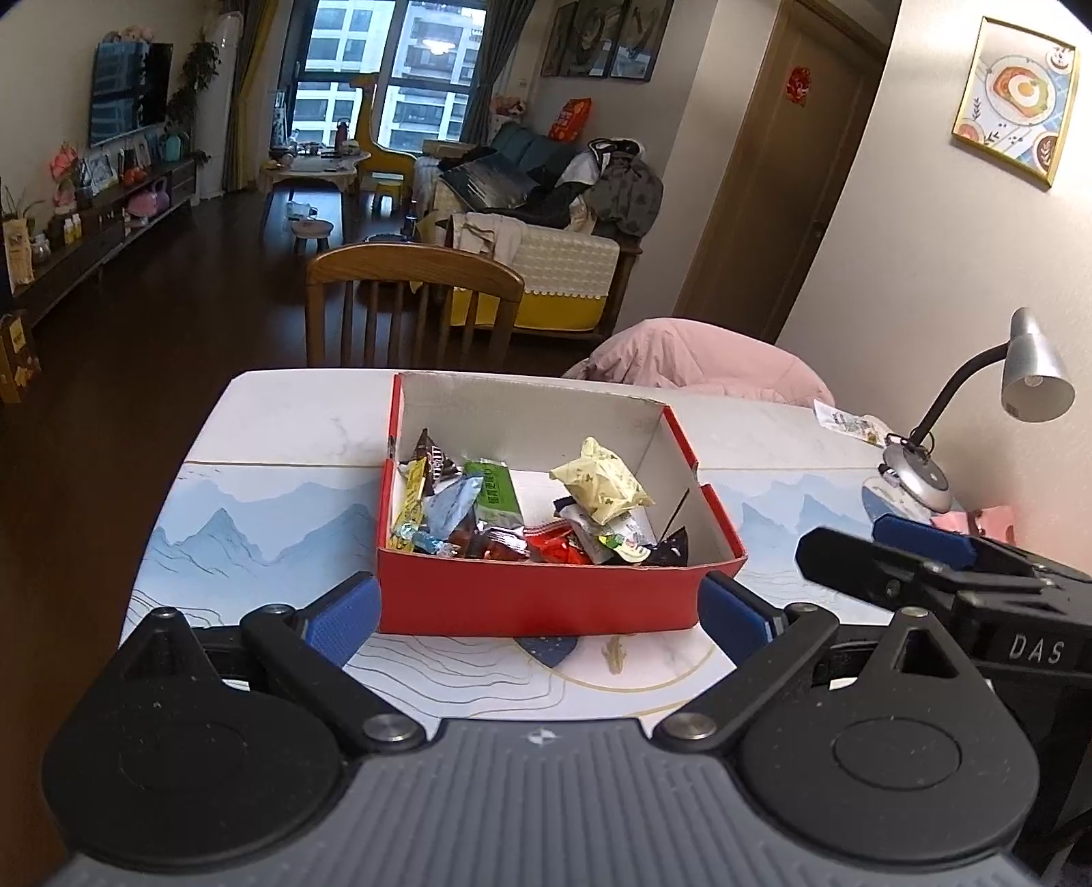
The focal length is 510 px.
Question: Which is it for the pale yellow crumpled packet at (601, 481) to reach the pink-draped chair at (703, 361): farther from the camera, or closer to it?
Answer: Farther

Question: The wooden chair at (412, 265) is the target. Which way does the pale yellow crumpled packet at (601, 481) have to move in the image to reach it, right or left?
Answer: Left

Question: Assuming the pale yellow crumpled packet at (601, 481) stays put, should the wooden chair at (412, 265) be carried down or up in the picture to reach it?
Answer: Down

